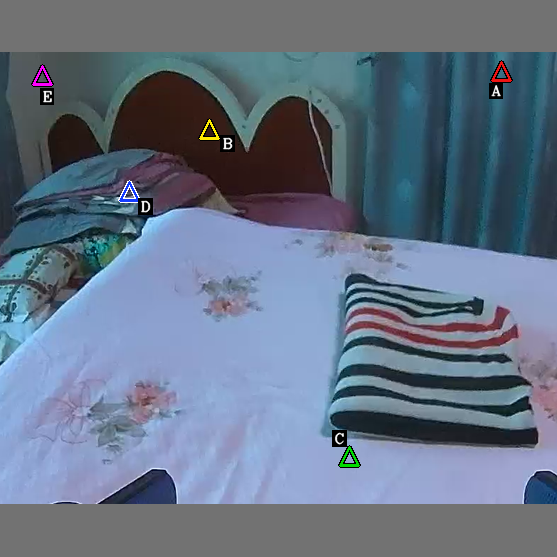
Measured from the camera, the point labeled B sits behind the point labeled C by 1.5 m.
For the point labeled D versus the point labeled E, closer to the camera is the point labeled D.
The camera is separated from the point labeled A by 1.6 m.
